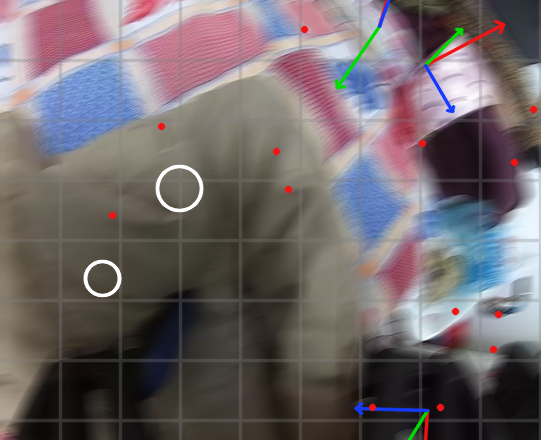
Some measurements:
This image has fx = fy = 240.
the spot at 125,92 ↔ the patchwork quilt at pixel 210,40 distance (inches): 4.2
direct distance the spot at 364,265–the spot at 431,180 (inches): 10.1
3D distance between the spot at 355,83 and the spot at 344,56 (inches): 2.6
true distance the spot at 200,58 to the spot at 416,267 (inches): 13.9
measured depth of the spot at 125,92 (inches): 6.1
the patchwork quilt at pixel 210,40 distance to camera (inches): 7.7
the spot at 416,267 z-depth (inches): 11.2
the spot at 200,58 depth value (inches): 7.4
